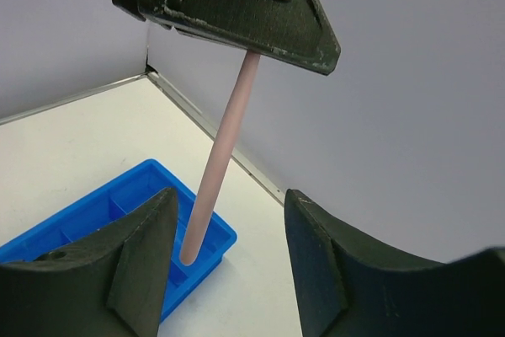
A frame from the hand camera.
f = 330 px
Do I correct left or right to get aligned with the blue bin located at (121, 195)? Answer: left
In the approach direction, what's the distance between the fingertips and the blue bin? Answer in millimetres. Answer: 213
